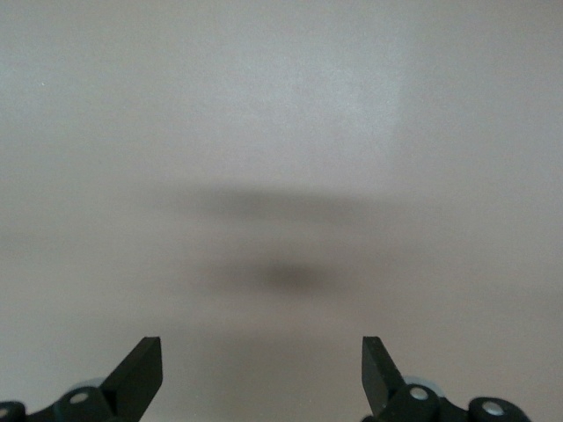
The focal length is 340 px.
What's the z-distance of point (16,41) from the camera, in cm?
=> 36.0 cm.
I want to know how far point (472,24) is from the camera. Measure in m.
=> 0.335 m.
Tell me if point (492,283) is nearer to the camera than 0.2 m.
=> No.
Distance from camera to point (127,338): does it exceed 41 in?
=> No.
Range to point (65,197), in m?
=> 0.392 m.
